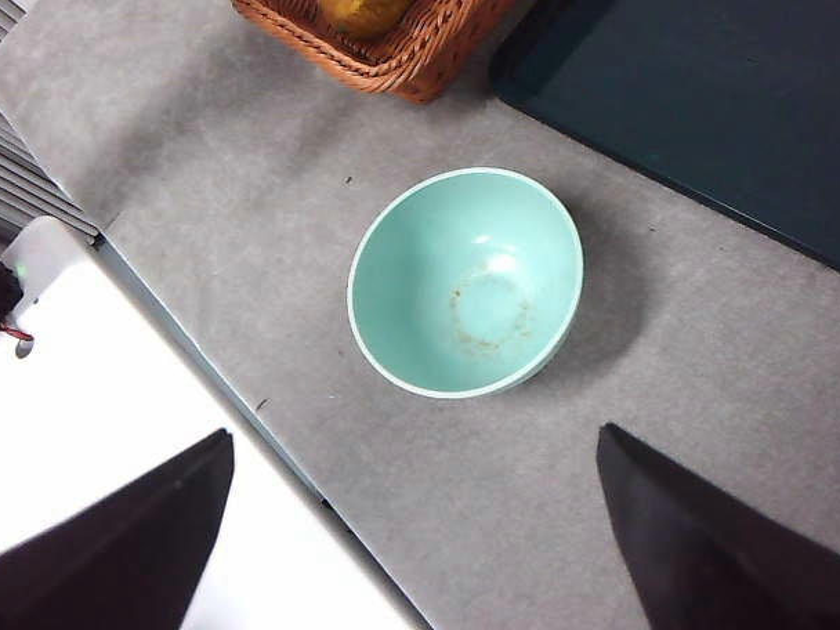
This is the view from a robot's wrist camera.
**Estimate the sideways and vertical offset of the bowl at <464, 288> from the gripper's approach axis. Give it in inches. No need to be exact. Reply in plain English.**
The in-plane displacement from the gripper axis to the bowl at <464, 288> amounts to 1 in to the right and 2 in down.

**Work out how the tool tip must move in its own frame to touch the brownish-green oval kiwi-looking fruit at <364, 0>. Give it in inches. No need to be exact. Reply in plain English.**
Should be 1 in to the left, 4 in up and 14 in forward.

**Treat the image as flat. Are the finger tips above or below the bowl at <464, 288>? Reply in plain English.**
The finger tips appear below the bowl at <464, 288> in the image.

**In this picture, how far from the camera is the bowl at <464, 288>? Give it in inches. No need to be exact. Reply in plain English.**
About 14 in.

